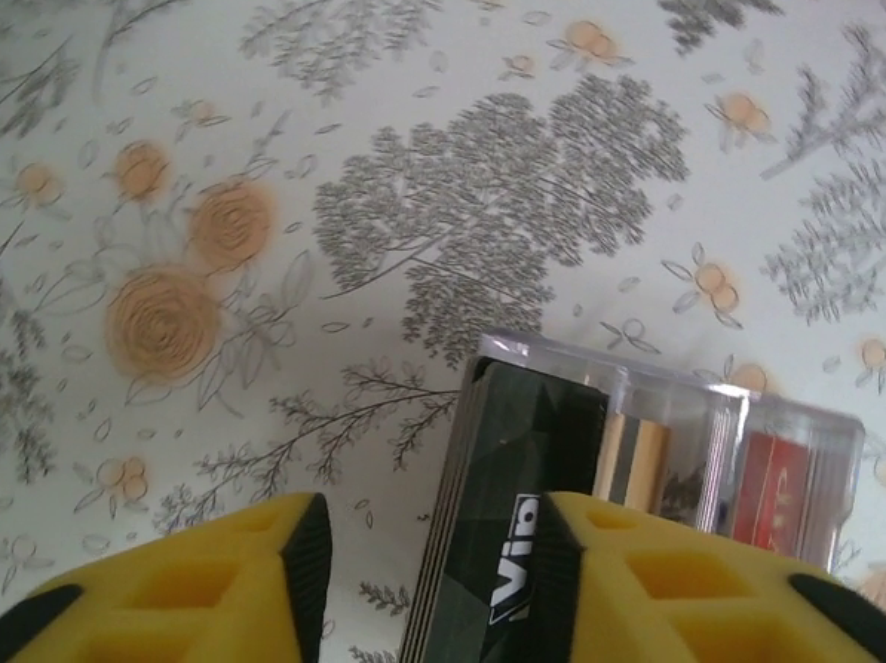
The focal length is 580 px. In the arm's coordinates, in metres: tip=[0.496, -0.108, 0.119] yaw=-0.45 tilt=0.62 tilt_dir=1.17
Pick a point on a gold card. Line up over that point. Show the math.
Gold card: pixel (632, 460)
Where the gripper would land: (437, 493)
Offset right in the picture: about 0.046 m
Offset up in the picture: about 0.004 m
Picture right, in the arm's axes = (cos(yaw), sin(yaw)) = (cos(-0.45), sin(-0.45)) = (0.900, -0.435)
Picture up, in the arm's axes = (-sin(yaw), cos(yaw)) = (0.435, 0.900)
Move = offset right * picture right + offset up * picture up = 0.046 * (0.900, -0.435) + 0.004 * (0.435, 0.900) = (0.043, -0.016) m
Target = tip + move = (0.496, -0.108) + (0.043, -0.016) = (0.539, -0.124) m
Distance to move = sqrt(0.043^2 + (-0.016)^2) = 0.046 m
Lined up already (within 0.02 m)? 0.046 >= 0.02, so no
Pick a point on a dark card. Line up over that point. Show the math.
Dark card: pixel (514, 470)
Where the gripper would land: (437, 493)
Offset right in the picture: about 0.017 m
Offset up in the picture: about 0.004 m
Picture right, in the arm's axes = (cos(yaw), sin(yaw)) = (cos(-0.45), sin(-0.45)) = (0.900, -0.435)
Picture up, in the arm's axes = (-sin(yaw), cos(yaw)) = (0.435, 0.900)
Move = offset right * picture right + offset up * picture up = 0.017 * (0.900, -0.435) + 0.004 * (0.435, 0.900) = (0.017, -0.004) m
Target = tip + move = (0.496, -0.108) + (0.017, -0.004) = (0.513, -0.112) m
Distance to move = sqrt(0.017^2 + (-0.004)^2) = 0.017 m
Lined up already (within 0.02 m)? 0.017 < 0.02, so yes
